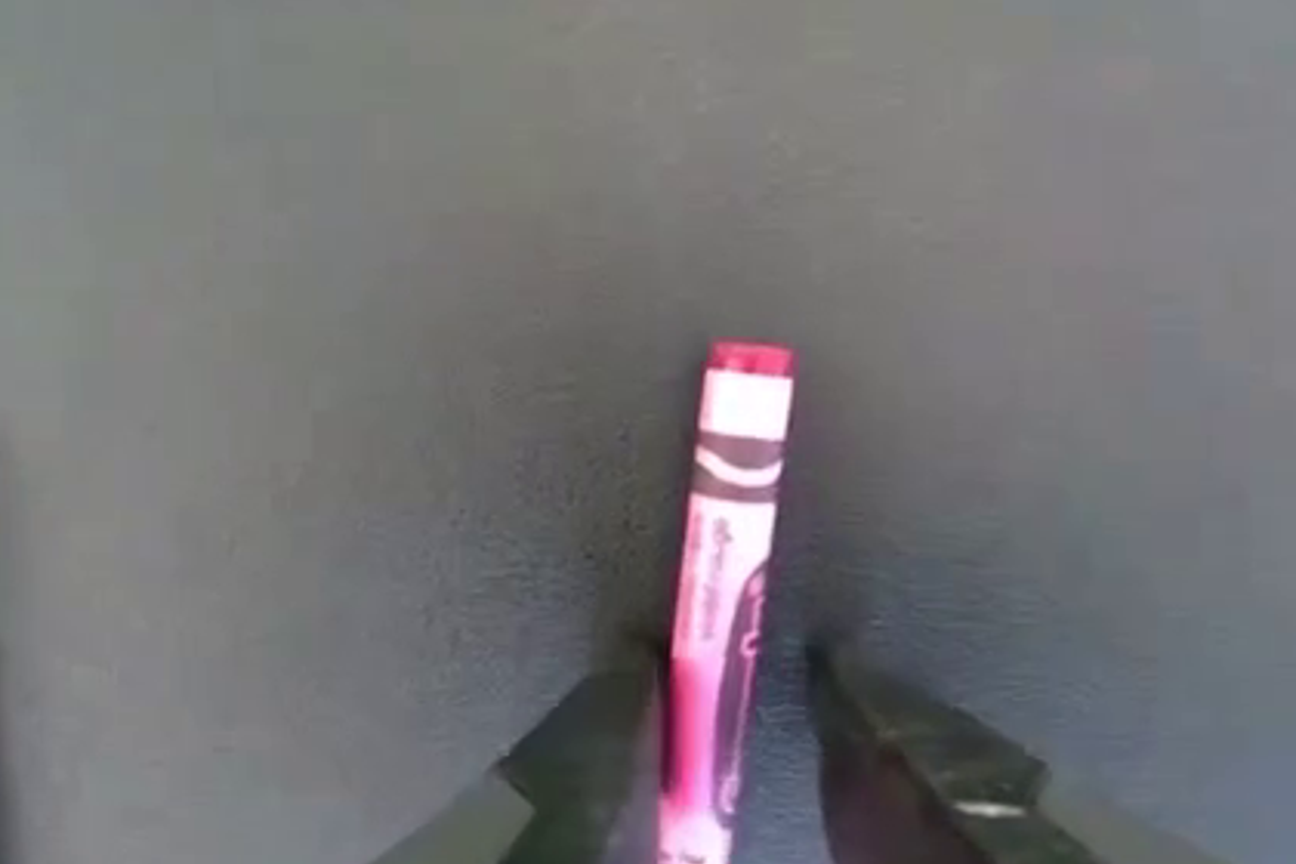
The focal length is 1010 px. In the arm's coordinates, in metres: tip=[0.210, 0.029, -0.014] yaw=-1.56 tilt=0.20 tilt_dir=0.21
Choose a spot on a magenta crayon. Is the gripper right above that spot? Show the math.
Magenta crayon: at (720, 661)
Going straight down, the gripper lands at: (752, 694)
Gap right in the picture ~ -0.004 m
Gap up in the picture ~ 0.009 m
Picture right, in the arm's axes = (cos(yaw), sin(yaw)) = (cos(-1.56), sin(-1.56)) = (0.011, -1.000)
Picture up, in the arm's axes = (-sin(yaw), cos(yaw)) = (1.000, 0.011)
Move = gap right * picture right + gap up * picture up = -0.004 * (0.011, -1.000) + 0.009 * (1.000, 0.011) = (0.009, 0.004) m
Target = tip + move = (0.210, 0.029) + (0.009, 0.004) = (0.219, 0.033) m
Length of the move = sqrt(0.009**2 + 0.004**2) = 0.010 m
Lined up (within 0.02 m)? 0.010 < 0.02, so yes
